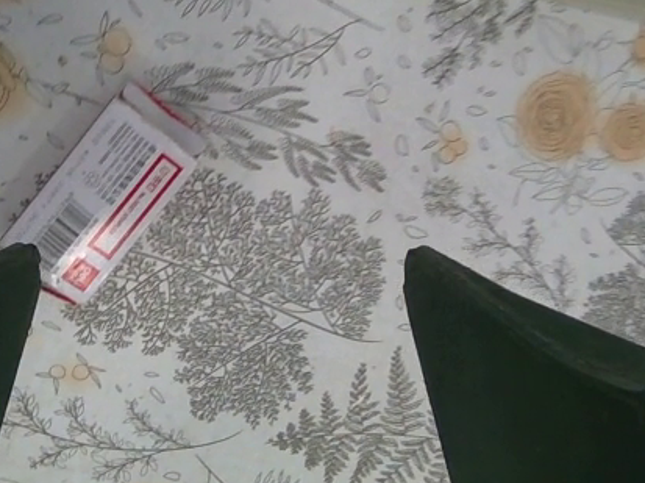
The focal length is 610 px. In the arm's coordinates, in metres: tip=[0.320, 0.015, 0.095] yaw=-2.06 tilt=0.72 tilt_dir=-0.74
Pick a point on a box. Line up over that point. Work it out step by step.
Box: pixel (130, 163)
Where the gripper would land: (177, 194)
Gap right in the image ≈ -0.016 m
Gap up in the image ≈ 0.012 m
Image right, in the arm's axes = (cos(yaw), sin(yaw)) = (cos(-2.06), sin(-2.06)) = (-0.470, -0.883)
Image up, in the arm's axes = (-sin(yaw), cos(yaw)) = (0.883, -0.470)
Move = gap right * image right + gap up * image up = -0.016 * (-0.470, -0.883) + 0.012 * (0.883, -0.470) = (0.018, 0.008) m
Target = tip + move = (0.320, 0.015) + (0.018, 0.008) = (0.338, 0.023) m
Distance to move = sqrt(0.018^2 + 0.008^2) = 0.01970 m
Already lined up (within 0.02 m)? 0.01970 < 0.02, so yes
